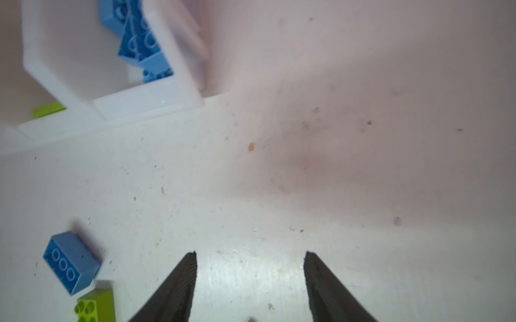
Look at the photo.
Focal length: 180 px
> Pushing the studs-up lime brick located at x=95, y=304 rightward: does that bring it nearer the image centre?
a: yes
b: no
a
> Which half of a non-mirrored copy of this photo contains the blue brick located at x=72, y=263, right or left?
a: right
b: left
b
